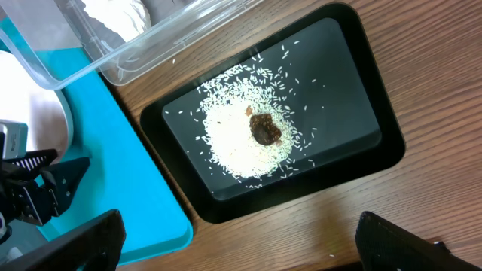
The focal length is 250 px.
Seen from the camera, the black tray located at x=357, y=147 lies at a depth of 31 centimetres.
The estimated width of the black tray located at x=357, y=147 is 20 centimetres.
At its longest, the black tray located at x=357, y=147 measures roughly 28 centimetres.
